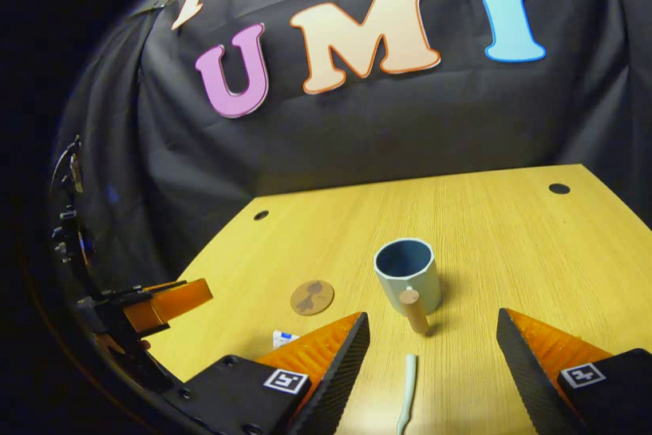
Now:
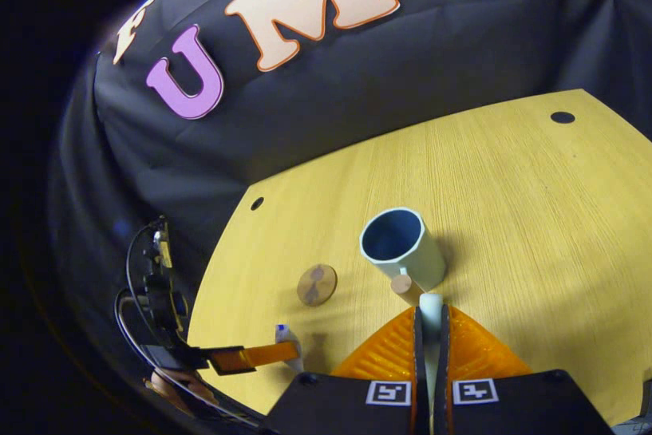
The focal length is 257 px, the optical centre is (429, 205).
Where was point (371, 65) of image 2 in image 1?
[403, 114]
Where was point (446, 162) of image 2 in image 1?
[451, 213]
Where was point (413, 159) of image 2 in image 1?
[422, 206]
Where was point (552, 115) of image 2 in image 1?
[550, 185]
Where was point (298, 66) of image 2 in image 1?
[339, 97]
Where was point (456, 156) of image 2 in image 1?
[460, 209]
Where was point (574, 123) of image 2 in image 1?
[569, 194]
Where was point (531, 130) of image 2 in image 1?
[529, 196]
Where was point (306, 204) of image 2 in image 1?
[313, 227]
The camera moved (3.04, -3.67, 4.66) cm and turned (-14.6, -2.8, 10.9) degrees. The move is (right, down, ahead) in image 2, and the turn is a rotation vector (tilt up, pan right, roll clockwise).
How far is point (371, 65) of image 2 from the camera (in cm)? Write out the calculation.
Same point in image 1: (403, 114)
Lens distortion: too large to triangulate
Estimated depth ≈ 50.4 cm
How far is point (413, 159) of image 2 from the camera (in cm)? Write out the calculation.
Same point in image 1: (422, 206)
Lens distortion: too large to triangulate
Estimated depth ≈ 51.4 cm
